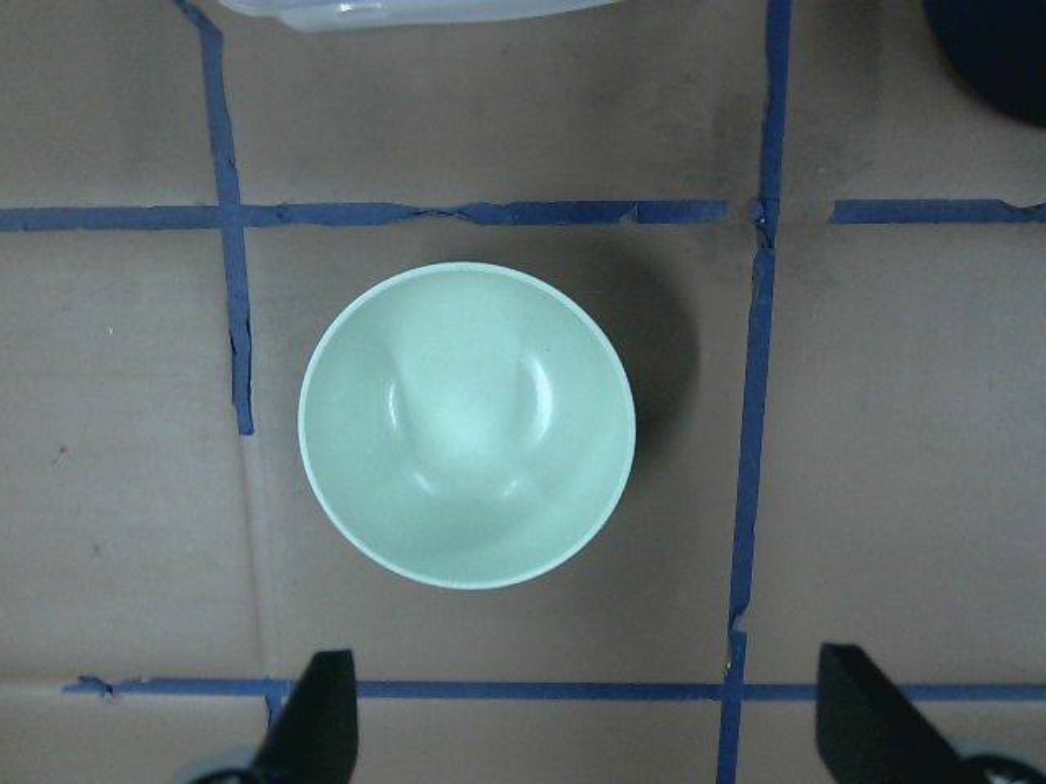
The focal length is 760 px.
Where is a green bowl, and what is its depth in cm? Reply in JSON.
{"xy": [466, 412], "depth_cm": 35.3}
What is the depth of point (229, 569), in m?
0.38
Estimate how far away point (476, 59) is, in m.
0.32
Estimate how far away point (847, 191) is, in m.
0.33
